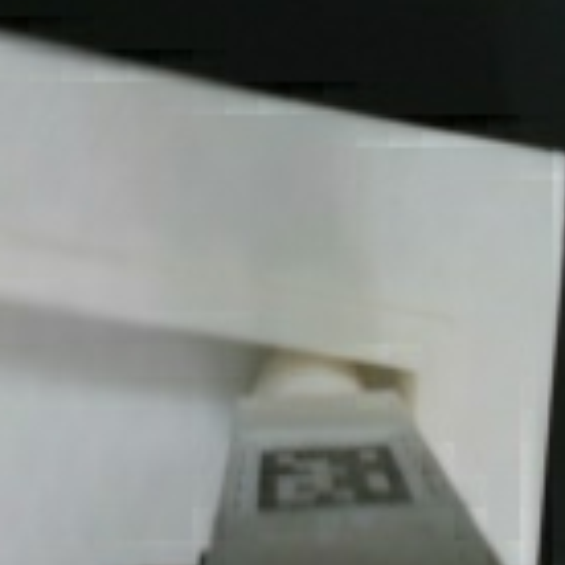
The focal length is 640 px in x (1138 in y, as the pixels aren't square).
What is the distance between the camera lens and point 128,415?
0.154 meters

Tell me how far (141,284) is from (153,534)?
4.7 cm

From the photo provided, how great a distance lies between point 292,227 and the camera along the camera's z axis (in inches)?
4.87

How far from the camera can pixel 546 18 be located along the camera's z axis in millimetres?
149

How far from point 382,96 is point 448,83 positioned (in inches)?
0.60

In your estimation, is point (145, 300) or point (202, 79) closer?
point (145, 300)

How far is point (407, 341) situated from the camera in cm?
12.5

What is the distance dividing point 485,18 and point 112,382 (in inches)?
3.90

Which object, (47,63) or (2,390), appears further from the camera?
(2,390)

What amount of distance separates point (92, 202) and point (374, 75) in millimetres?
66

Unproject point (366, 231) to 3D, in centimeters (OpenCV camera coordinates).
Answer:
(1.6, -0.6, 12.4)

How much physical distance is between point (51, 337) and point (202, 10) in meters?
0.055

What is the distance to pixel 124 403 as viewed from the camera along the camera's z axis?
0.504 ft

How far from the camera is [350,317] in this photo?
0.125m

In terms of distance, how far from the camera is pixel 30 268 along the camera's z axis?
0.405 ft

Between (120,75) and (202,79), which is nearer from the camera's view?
(120,75)

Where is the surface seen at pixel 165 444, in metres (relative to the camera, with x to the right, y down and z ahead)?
(-0.028, 0.022, 0.155)

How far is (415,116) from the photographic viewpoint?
150mm

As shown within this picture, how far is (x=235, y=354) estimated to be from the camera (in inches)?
6.01

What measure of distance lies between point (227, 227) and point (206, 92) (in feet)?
0.049

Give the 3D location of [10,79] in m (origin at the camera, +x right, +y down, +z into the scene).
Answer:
(-0.050, -0.021, 0.121)
